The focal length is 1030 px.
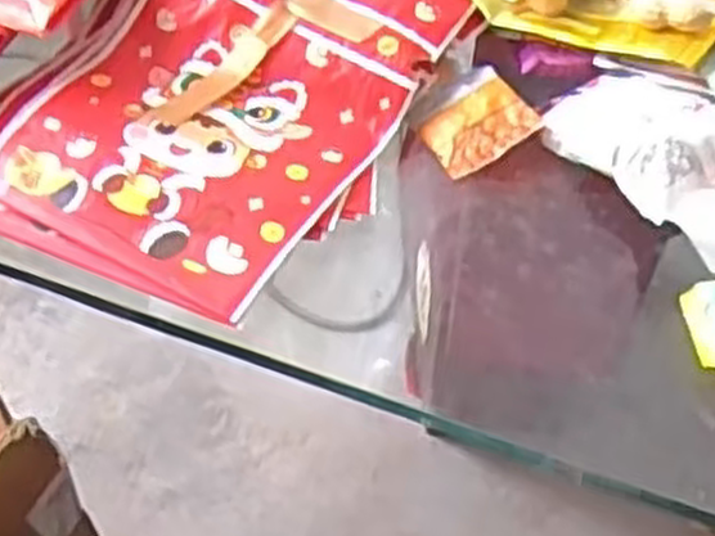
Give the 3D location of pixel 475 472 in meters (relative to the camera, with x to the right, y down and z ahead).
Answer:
(0.099, 0.175, 0.904)

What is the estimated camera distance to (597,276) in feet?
1.465

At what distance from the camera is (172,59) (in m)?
0.501

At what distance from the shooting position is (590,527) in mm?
888

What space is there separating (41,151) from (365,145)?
149 millimetres

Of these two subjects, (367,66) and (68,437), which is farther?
(68,437)

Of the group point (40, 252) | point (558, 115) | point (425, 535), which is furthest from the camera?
point (425, 535)

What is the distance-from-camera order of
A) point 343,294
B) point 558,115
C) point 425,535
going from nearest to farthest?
point 558,115 → point 425,535 → point 343,294

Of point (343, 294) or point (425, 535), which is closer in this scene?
point (425, 535)

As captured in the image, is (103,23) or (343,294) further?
(343,294)

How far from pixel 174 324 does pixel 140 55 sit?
15.2 centimetres

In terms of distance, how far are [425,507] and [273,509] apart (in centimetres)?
13.0

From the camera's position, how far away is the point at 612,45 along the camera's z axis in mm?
480

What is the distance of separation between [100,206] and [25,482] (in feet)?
0.445

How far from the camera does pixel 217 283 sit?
1.367ft

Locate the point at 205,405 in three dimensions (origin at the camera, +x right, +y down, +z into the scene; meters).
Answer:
(-0.141, 0.127, 0.950)

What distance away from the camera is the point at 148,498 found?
2.922ft

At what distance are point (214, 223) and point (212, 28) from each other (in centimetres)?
12.2

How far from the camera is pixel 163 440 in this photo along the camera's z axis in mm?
932

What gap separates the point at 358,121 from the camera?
0.492 metres

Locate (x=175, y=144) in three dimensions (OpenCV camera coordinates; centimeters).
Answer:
(-8.3, -5.6, 46.6)

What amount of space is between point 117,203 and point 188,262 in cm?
4.6

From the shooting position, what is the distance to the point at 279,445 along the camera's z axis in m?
0.929
